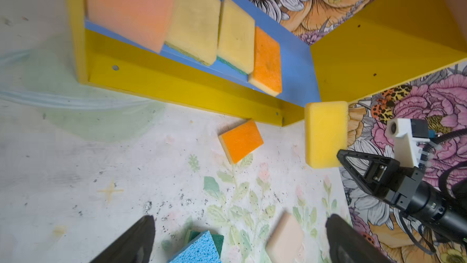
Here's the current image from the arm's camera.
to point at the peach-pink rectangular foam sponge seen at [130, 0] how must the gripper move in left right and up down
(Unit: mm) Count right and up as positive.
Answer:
-115, 114
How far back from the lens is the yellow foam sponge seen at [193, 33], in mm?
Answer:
239
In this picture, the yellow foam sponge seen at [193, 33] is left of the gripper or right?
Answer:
left
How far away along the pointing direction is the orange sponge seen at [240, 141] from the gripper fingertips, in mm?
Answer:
306
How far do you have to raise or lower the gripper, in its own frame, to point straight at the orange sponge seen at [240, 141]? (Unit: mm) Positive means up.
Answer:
-137
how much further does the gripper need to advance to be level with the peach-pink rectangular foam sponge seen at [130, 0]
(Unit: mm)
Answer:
163
